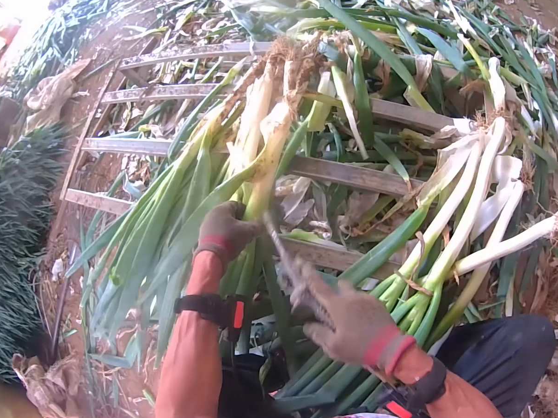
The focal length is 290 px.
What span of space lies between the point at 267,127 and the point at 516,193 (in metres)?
0.49

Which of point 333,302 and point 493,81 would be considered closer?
point 333,302

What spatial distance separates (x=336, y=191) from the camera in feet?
2.36

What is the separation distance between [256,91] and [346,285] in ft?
1.42

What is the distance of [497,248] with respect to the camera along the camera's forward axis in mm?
387

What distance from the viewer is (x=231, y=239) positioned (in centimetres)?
40.2

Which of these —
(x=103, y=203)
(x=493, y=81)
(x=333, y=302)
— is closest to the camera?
(x=333, y=302)

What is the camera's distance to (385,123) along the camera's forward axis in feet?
2.62

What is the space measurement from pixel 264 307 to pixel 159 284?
8.58 inches

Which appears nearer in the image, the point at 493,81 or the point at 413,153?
the point at 493,81

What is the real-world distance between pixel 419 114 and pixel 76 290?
1.49 m

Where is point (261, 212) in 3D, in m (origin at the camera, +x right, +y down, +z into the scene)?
(-0.030, 0.005, 0.491)

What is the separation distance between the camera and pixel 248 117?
0.56m

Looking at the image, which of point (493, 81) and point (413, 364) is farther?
point (493, 81)

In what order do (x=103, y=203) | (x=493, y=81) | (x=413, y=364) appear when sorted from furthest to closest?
(x=103, y=203) > (x=493, y=81) > (x=413, y=364)

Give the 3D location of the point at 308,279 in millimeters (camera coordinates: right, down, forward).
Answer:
(39, 94, 371)

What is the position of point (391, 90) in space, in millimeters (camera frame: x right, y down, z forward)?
(299, -327, 680)

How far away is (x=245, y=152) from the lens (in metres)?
0.54

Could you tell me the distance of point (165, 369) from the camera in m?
0.27

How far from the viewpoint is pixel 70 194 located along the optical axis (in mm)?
747

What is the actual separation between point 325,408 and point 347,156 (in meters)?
0.60

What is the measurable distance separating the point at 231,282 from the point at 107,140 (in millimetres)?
624

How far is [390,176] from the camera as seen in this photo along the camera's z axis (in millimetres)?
531
